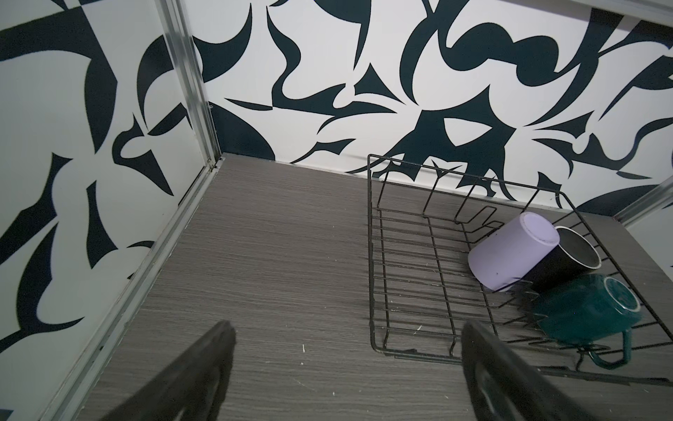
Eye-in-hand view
can u tell if the green mug located at (590, 309) is left or right of gripper
Answer:
right
How far forward must the end effector still travel before its fingertips draw level with the green mug located at (590, 309)? (Unit: inches)
Answer:
6.8 in
